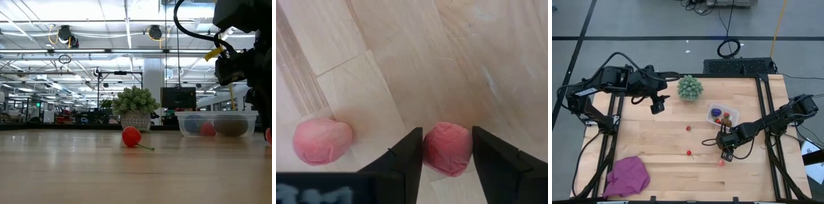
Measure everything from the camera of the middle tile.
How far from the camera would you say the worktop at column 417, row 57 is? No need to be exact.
11 cm
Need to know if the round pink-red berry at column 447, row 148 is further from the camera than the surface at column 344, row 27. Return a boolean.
false
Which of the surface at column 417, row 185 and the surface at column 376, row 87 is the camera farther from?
the surface at column 376, row 87
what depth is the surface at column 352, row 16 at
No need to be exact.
12 cm
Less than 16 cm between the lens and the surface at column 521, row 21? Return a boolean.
true
